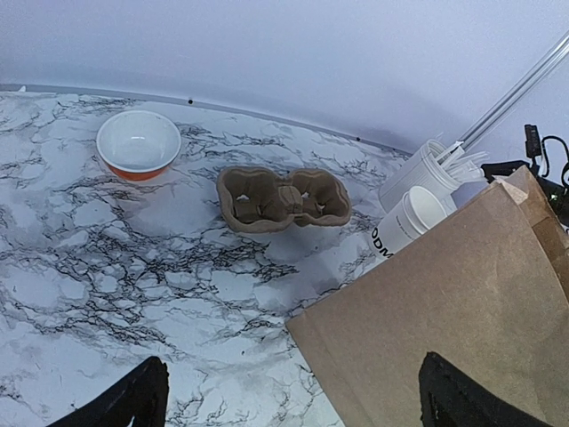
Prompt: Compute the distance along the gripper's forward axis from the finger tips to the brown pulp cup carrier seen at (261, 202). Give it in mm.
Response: 354 millimetres

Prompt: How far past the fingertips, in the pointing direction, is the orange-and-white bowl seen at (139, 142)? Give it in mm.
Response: 337 millimetres

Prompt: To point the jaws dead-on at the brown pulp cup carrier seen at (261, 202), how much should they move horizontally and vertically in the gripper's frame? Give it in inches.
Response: 1.7 inches left and 3.0 inches down

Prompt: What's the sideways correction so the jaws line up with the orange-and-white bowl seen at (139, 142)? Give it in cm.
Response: 22.1 centimetres left

